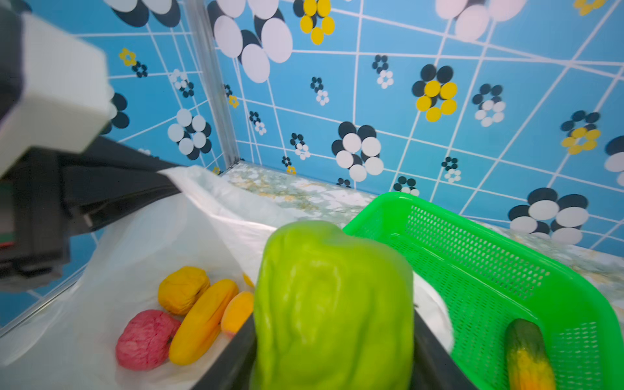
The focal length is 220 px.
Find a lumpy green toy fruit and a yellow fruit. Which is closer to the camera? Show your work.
Lumpy green toy fruit: at (334, 307), depth ~ 6.7 cm
Yellow fruit: at (185, 285), depth ~ 35.6 cm
Compare the depths: 6.7 < 35.6
Closer to the camera: lumpy green toy fruit
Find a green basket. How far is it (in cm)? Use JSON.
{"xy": [497, 282], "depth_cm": 41.9}
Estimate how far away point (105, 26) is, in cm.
43.3
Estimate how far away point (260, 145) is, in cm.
75.6
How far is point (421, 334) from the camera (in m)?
0.077
